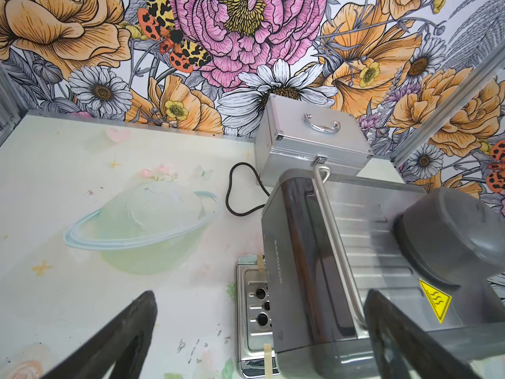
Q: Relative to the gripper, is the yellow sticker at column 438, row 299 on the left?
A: nope
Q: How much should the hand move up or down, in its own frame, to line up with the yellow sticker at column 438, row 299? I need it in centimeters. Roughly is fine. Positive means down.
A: 8
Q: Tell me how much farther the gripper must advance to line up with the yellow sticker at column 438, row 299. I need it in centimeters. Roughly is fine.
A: 6
